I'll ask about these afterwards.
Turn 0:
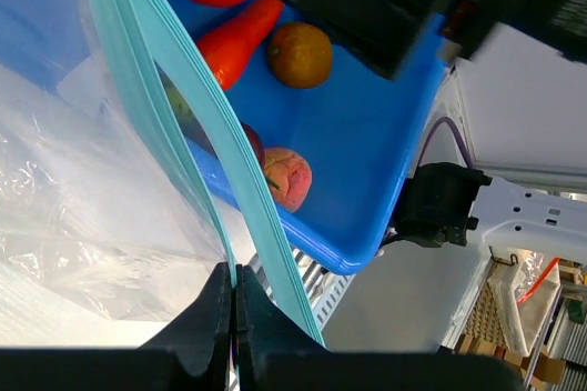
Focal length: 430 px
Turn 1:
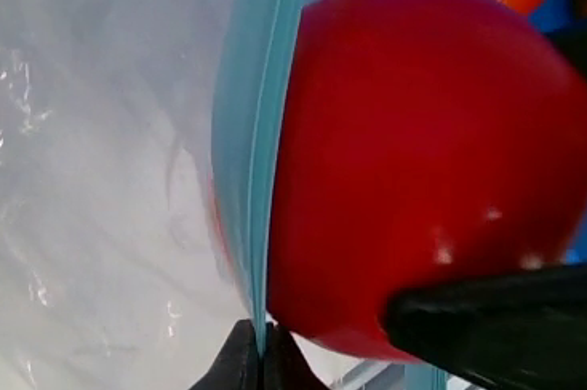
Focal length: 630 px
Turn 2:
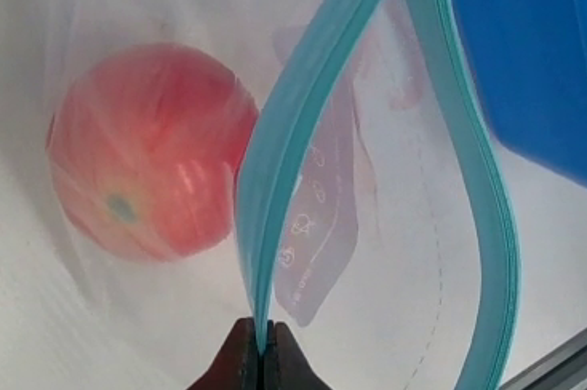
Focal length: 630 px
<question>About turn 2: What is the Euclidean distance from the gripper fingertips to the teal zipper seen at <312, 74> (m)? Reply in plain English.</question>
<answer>The teal zipper seen at <312, 74> is located 0.062 m from the end effector's fingertips.</answer>
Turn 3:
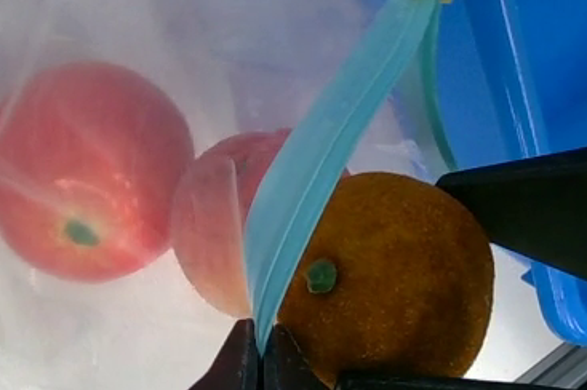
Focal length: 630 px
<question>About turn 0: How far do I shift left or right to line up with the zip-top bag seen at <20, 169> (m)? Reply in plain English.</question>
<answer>The lateral offset of the zip-top bag seen at <20, 169> from the gripper fingertips is 0.146 m to the left.</answer>
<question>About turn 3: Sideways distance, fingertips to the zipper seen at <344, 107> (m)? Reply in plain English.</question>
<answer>Compared with the fingertips, the zipper seen at <344, 107> sits off to the side by 0.016 m to the right.</answer>
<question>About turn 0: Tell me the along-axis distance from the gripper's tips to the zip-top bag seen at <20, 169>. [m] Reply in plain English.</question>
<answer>Depth-wise, along the approach, the zip-top bag seen at <20, 169> lies in front of the fingers by 0.125 m.</answer>
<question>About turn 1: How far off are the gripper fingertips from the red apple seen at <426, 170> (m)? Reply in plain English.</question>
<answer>From the fingertips, the distance to the red apple seen at <426, 170> comes to 0.059 m.</answer>
